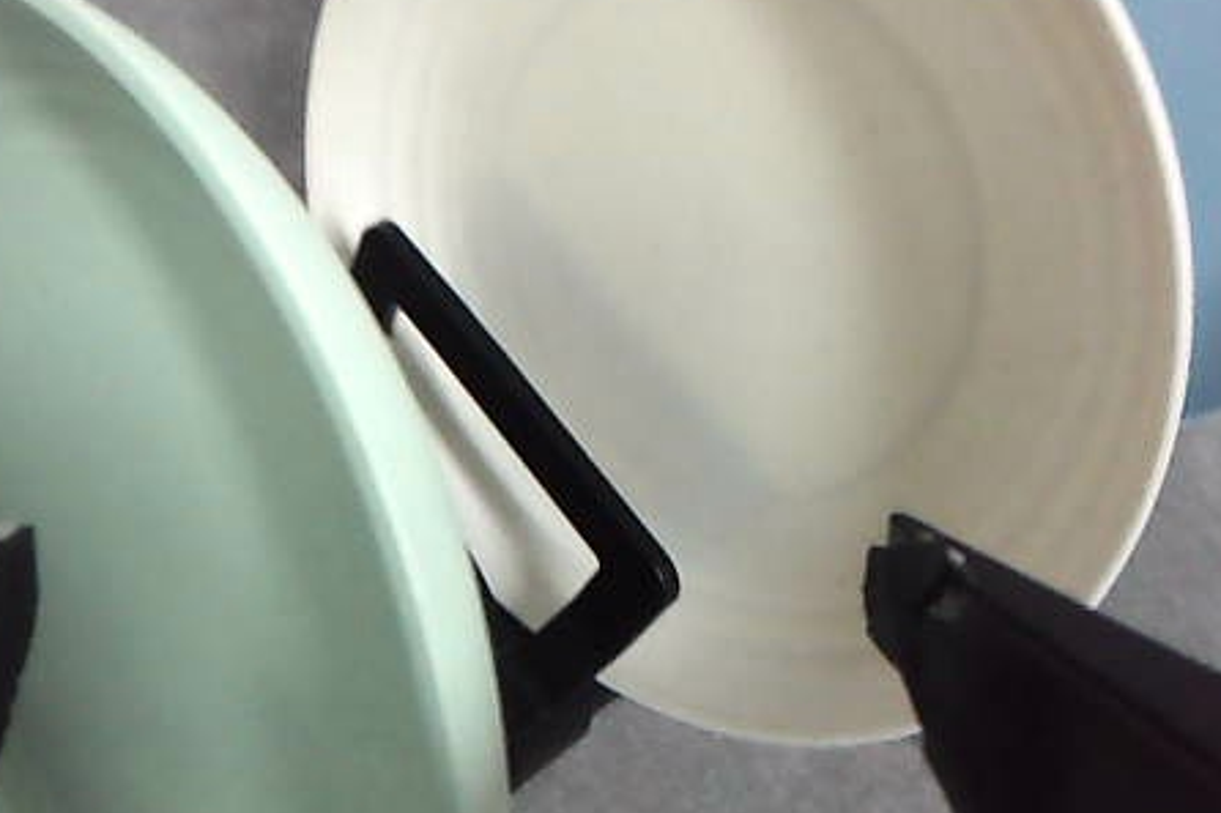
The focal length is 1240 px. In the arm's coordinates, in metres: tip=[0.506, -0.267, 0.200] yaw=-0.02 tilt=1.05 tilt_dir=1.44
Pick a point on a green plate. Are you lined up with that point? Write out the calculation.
Green plate: pixel (31, 447)
Where the gripper would land if lowered straight down: (458, 568)
Offset right in the image ≈ -0.060 m
Offset up in the image ≈ 0.053 m
Image right, in the arm's axes = (cos(yaw), sin(yaw)) = (cos(-0.02), sin(-0.02)) = (1.000, -0.020)
Image up, in the arm's axes = (-sin(yaw), cos(yaw)) = (0.020, 1.000)
Move = offset right × image right + offset up × image up = -0.060 × (1.000, -0.020) + 0.053 × (0.020, 1.000) = (-0.059, 0.054) m
Goal = tip + move = (0.506, -0.267) + (-0.059, 0.054) = (0.447, -0.213) m
Distance to move = √((-0.059)² + 0.054²) = 0.080 m
Lined up (within 0.02 m)? 0.080 ≥ 0.02, so no
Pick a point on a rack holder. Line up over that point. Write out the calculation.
Rack holder: pixel (527, 447)
Where the gripper would land if lowered straight down: (458, 568)
Offset right in the image ≈ 0.036 m
Offset up in the image ≈ 0.088 m
Image right, in the arm's axes = (cos(yaw), sin(yaw)) = (cos(-0.02), sin(-0.02)) = (1.000, -0.020)
Image up, in the arm's axes = (-sin(yaw), cos(yaw)) = (0.020, 1.000)
Move = offset right × image right + offset up × image up = 0.036 × (1.000, -0.020) + 0.088 × (0.020, 1.000) = (0.038, 0.087) m
Goal = tip + move = (0.506, -0.267) + (0.038, 0.087) = (0.544, -0.180) m
Distance to move = √(0.038² + 0.087²) = 0.095 m
Lined up before the move (within 0.02 m)? 0.095 ≥ 0.02, so no
